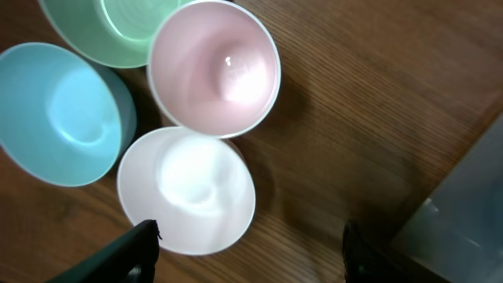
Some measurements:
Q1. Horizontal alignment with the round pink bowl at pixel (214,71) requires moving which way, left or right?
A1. left

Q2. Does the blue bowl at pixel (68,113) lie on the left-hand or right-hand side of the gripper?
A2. left

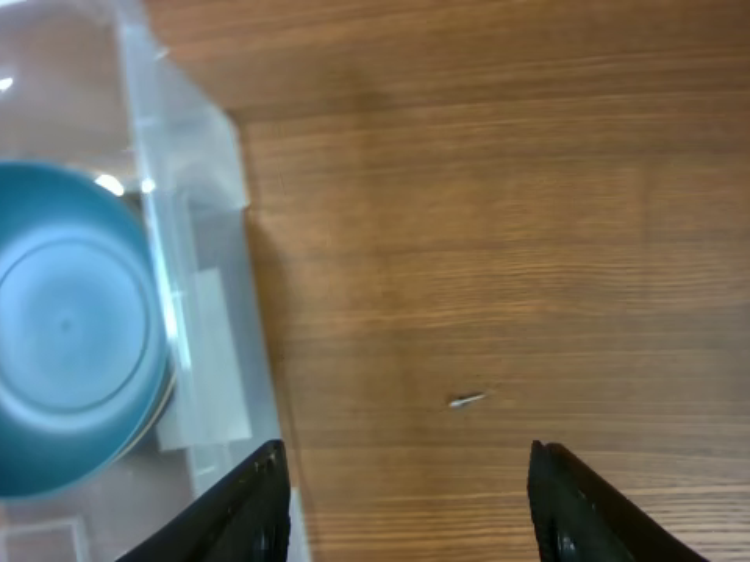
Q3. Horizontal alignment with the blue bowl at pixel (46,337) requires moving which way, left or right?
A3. left

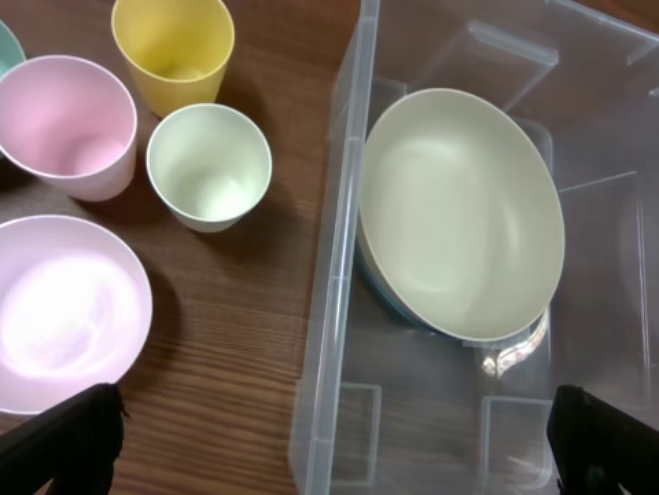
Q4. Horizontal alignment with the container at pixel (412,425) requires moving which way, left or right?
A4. right

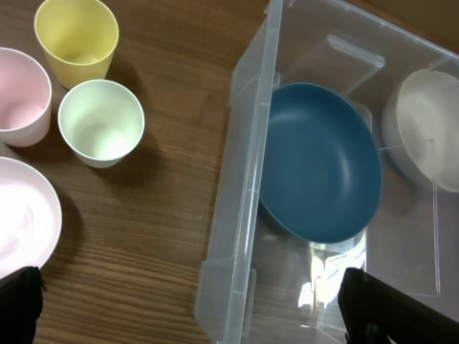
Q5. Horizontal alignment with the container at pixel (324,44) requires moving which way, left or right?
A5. right

